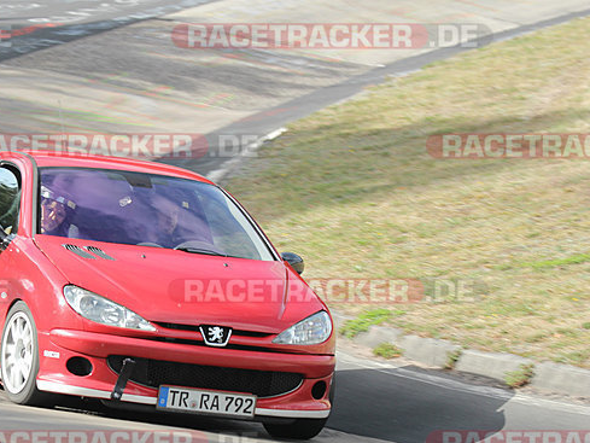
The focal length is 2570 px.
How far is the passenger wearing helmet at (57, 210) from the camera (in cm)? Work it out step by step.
Edges: (56, 184), (56, 235)
Real span: about 34.1 cm
Span in pixels = 235 - 184 = 51 px
Distance = focal length * real span / span in pixels = 2570 * 34.1 / 51 = 1718.4 cm
